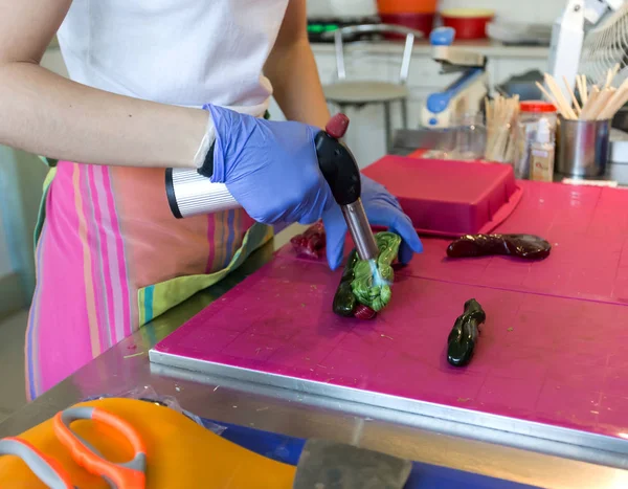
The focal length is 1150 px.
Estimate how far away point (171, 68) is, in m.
1.425
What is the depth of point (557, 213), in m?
1.697
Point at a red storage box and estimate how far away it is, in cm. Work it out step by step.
Position in the image: (449, 194)
Opposite edges: (363, 171), (516, 204)
Span in the image = √((516 − 363)² + (204 − 171)²) = 157 px
Actual span ≈ 22.9 cm
Distance = focal length × actual span ÷ span in the image = 1150 × 22.9 ÷ 157 = 167.7 cm
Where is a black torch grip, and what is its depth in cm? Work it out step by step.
Position in the image: (338, 169)
Opposite edges: (321, 131), (353, 202)
Span in the image = √((353 − 321)² + (202 − 131)²) = 78 px
Actual span ≈ 9.0 cm
Distance = focal length × actual span ÷ span in the image = 1150 × 9.0 ÷ 78 = 132.7 cm
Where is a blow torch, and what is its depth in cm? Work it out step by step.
Position in the image: (331, 167)
Opposite edges: (165, 190), (360, 185)
Span in the image = √((360 − 165)² + (190 − 185)²) = 195 px
Actual span ≈ 22.5 cm
Distance = focal length × actual span ÷ span in the image = 1150 × 22.5 ÷ 195 = 132.7 cm
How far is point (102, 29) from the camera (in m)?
1.412
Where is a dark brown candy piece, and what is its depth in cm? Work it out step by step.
Position in the image: (500, 246)
Opposite edges: (449, 246), (551, 246)
Span in the image = 551 − 449 = 102 px
Actual span ≈ 13.4 cm
Distance = focal length × actual span ÷ span in the image = 1150 × 13.4 ÷ 102 = 151.1 cm
